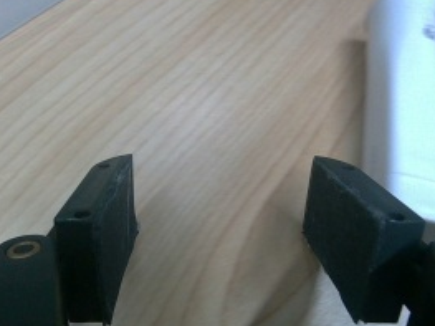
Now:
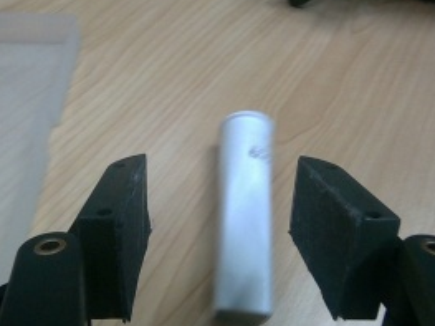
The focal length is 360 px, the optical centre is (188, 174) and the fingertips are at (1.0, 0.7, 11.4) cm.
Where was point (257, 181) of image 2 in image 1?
[434, 67]
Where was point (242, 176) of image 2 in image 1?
[413, 61]
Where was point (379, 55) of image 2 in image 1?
out of view
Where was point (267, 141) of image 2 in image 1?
out of view
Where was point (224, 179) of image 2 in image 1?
[384, 66]
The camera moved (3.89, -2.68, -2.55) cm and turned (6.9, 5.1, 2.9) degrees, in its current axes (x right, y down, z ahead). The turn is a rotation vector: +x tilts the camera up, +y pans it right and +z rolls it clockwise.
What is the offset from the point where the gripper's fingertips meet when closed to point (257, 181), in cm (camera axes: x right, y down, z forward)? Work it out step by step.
In image 1: (434, 67)
Lens distortion: small
Without the rotation = (434, 67) rotated by (-6.9, -5.1, -2.9) degrees = (379, 107)
Disparity in x = 379 - 257 = 122 px
Pixels from centre = 379 - 188 = 191 px
Depth = (focal length × move right - pixels from centre × move ahead) / disparity = (360 × 3.89 - 191 × (-2.55)) / 122 = (1400.4 - (-487.05)) / 122 = 1887.45 / 122 = 15.5 cm
Right of the camera = (x - centre x) × depth / focal length = (257 - 188) × 15.5 / 360 = 3.0 cm
Down from the camera = (y - centre y) × depth / focal length = (181 - 174) × 15.5 / 360 = 0.3 cm
Offset = (right, down, depth) - fingertips = (3.0, 0.3, 15.5) - (1.0, 0.7, 11.4) = (2.0, -0.4, 4.1) cm
Between the fingers? no
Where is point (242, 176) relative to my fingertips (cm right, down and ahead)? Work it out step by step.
In image 1: (413, 61)
Lens distortion: small
Without the rotation = (413, 61) rotated by (-6.9, -5.1, -2.9) degrees = (360, 102)
Disparity in x = 360 - 242 = 118 px
Pixels from centre = 360 - 188 = 172 px
Depth = (focal length × move right - pixels from centre × move ahead) / disparity = (360 × 3.89 - 172 × (-2.55)) / 118 = (1400.4 - (-438.6)) / 118 = 1839 / 118 = 15.6 cm
Right of the camera = (x - centre x) × depth / focal length = (242 - 188) × 15.6 / 360 = 2.3 cm
Down from the camera = (y - centre y) × depth / focal length = (176 - 174) × 15.6 / 360 = 0.1 cm
Offset = (right, down, depth) - fingertips = (2.3, 0.1, 15.6) - (1.0, 0.7, 11.4) = (1.3, -0.6, 4.2) cm
Between the fingers? no
